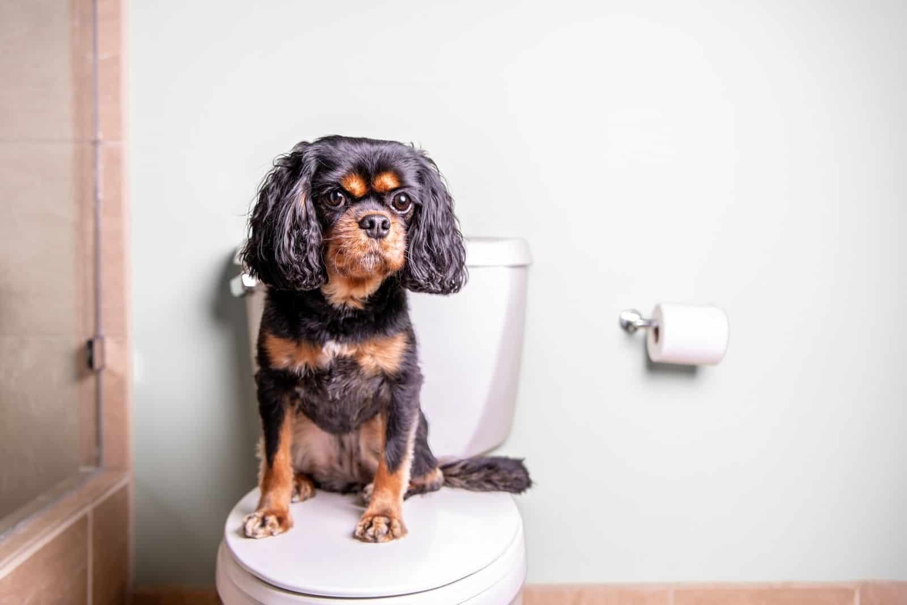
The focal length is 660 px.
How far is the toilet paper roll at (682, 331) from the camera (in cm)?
129.4
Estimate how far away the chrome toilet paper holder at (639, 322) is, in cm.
140.8
